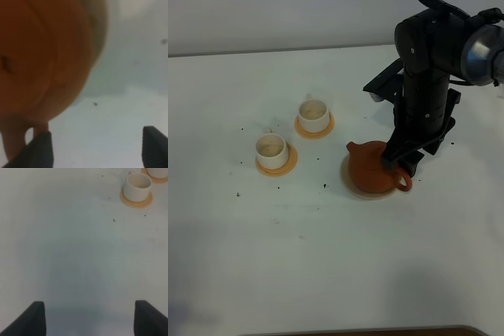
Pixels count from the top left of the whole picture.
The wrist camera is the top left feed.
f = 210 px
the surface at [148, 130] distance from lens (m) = 0.107
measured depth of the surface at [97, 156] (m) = 0.195
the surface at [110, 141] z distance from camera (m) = 0.188
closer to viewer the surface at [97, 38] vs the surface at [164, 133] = surface at [97, 38]
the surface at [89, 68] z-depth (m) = 0.157
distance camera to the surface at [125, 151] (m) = 0.193
